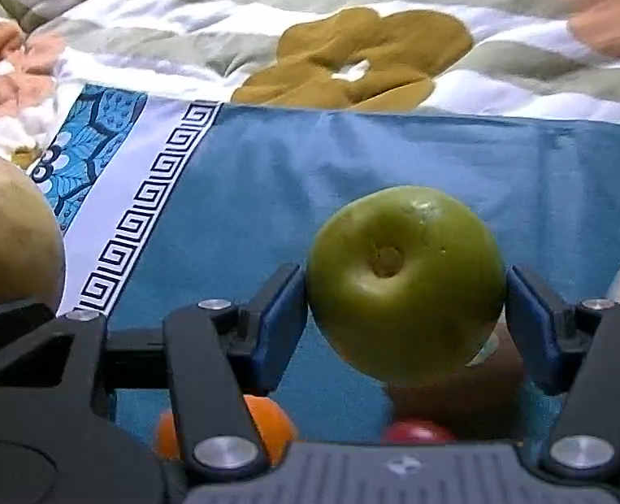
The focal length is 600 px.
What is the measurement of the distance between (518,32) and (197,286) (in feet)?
1.82

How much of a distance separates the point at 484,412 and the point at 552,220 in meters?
0.12

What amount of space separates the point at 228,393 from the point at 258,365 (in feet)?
0.08

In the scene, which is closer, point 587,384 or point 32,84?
point 587,384

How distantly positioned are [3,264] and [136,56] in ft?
2.58

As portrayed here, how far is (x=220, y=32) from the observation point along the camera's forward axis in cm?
84.3

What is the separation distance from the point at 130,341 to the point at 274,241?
0.25 meters

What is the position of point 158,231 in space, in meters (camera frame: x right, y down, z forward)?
(-0.093, -0.011, 0.367)

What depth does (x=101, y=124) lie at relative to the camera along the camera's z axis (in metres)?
0.44

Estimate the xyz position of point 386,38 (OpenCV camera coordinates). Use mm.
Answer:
(94, -269, 730)

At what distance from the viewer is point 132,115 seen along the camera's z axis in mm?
439

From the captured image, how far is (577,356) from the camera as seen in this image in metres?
0.09

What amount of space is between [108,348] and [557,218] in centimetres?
27.4

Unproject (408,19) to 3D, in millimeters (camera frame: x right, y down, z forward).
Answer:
(125, -301, 738)

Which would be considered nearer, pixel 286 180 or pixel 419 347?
pixel 419 347

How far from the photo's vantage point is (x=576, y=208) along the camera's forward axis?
0.31m

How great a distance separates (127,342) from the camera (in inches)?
3.84

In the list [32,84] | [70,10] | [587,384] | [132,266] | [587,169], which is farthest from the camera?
[70,10]

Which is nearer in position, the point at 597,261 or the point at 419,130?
the point at 597,261

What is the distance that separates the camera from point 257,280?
331mm

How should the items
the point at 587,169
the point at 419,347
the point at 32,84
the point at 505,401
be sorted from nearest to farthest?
1. the point at 419,347
2. the point at 505,401
3. the point at 587,169
4. the point at 32,84

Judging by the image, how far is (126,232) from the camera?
0.37 m

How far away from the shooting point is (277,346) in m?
0.12
